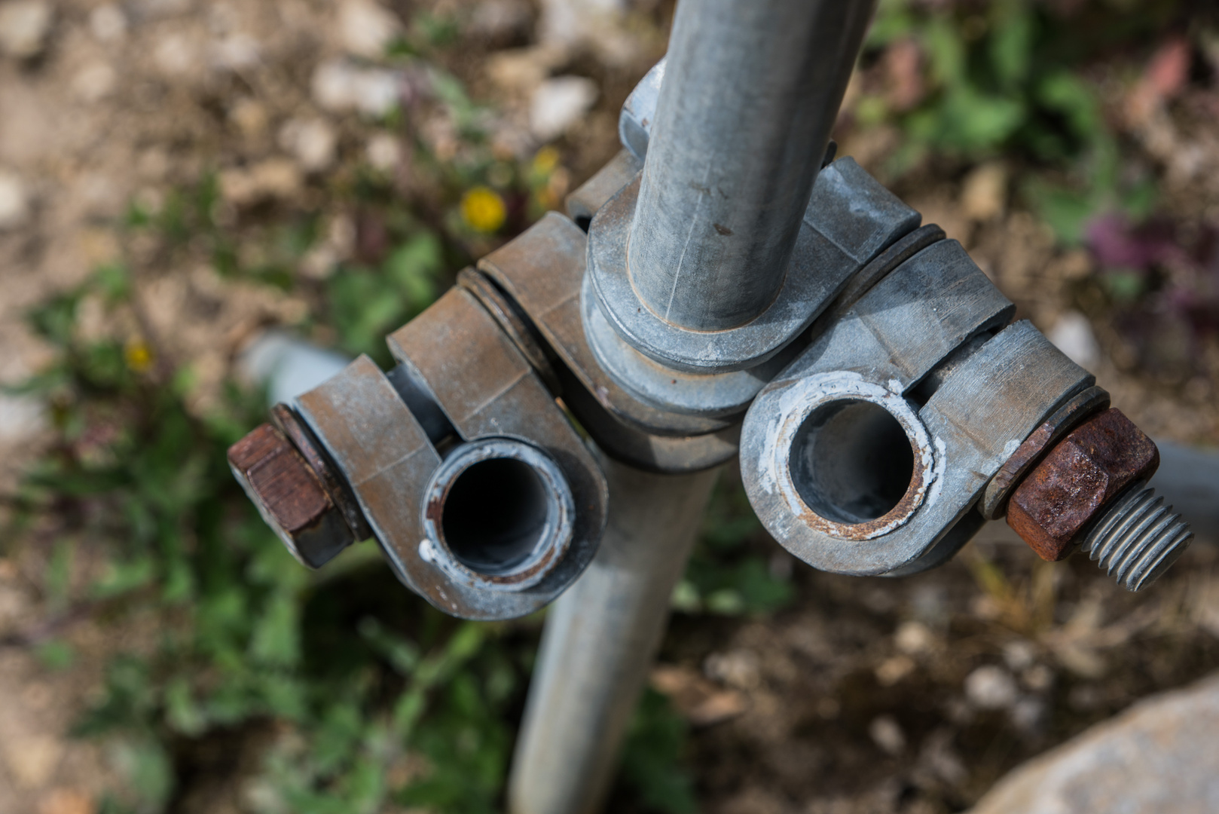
**Question:** Sanity check: how long is the small rock near (355, 88) really?
**Answer:** 1.4 inches

**Question:** Where along the depth axis is the small rock near (355, 88), counting from the camera?
**Answer:** 21.3 inches

